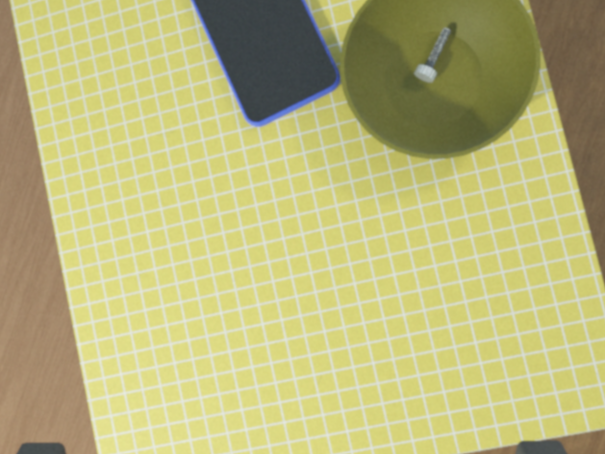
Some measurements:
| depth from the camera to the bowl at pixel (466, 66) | 41.4 centimeters. |
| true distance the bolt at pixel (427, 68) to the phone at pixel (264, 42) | 12.0 centimeters. |
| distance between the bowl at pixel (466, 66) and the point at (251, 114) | 15.6 centimeters. |
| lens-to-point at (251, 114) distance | 42.8 centimeters. |
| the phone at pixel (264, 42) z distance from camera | 43.0 centimeters. |
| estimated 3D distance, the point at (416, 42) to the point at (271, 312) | 22.0 centimeters. |
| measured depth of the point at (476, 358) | 40.6 centimeters. |
